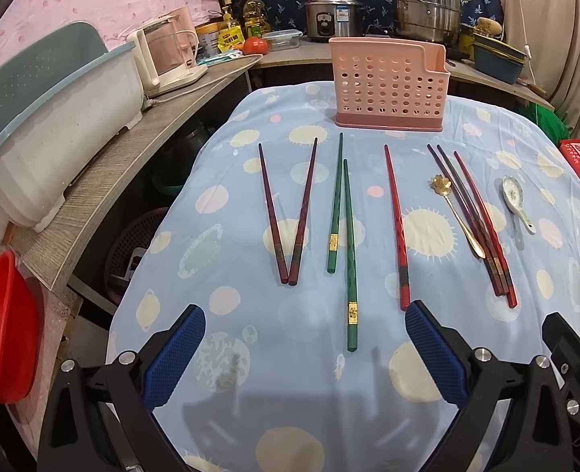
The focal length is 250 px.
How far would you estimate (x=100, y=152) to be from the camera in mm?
375

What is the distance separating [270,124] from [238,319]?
343mm

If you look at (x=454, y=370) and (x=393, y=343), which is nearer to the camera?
(x=454, y=370)

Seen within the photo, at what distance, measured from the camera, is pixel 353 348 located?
6.64 inches

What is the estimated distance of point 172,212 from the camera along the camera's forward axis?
309 mm

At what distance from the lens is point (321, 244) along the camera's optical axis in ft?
0.785

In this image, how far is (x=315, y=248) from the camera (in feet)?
0.780

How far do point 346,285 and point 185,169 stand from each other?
23.53 inches

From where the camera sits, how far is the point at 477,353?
0.199ft

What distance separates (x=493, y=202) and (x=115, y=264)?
32.07 inches

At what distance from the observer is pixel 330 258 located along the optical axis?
22.4cm

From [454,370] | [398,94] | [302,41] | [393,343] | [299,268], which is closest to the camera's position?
[454,370]

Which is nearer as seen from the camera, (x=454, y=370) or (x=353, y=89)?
(x=454, y=370)

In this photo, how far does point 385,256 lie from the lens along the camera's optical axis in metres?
0.219

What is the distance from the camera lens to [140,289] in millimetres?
234

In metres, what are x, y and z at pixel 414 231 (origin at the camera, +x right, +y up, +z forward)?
(0.126, 0.004, 0.230)

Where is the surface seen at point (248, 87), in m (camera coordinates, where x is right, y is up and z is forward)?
(-0.141, 0.486, 0.706)

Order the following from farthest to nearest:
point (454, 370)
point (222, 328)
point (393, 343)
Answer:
1. point (222, 328)
2. point (393, 343)
3. point (454, 370)

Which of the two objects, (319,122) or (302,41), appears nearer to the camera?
(319,122)

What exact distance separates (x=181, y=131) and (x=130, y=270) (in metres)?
0.392

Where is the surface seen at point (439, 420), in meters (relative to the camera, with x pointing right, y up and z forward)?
(0.108, -0.138, 0.120)

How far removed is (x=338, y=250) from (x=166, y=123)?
36.7 cm

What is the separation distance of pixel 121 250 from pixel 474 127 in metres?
0.889
